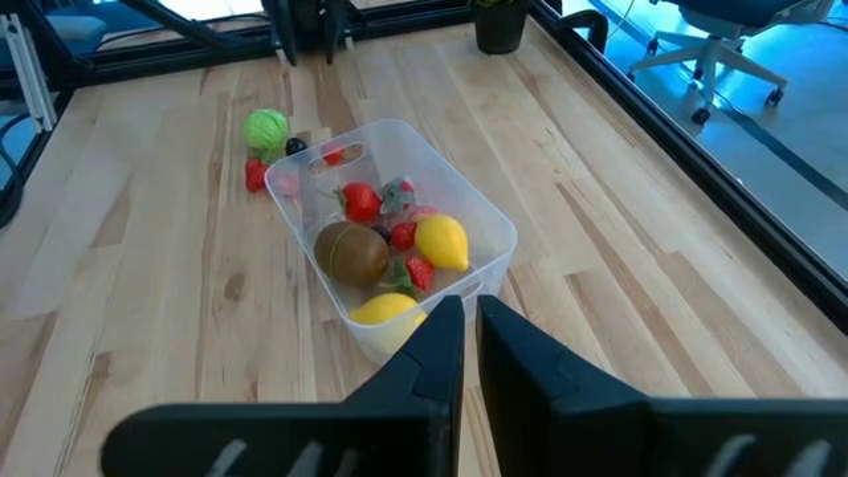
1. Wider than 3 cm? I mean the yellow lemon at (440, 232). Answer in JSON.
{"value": true}
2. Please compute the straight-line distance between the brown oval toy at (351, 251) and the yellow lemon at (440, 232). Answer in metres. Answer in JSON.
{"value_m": 0.077}
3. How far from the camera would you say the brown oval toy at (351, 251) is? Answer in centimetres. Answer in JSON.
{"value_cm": 35.4}
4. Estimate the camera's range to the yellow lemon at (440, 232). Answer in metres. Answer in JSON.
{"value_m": 0.331}
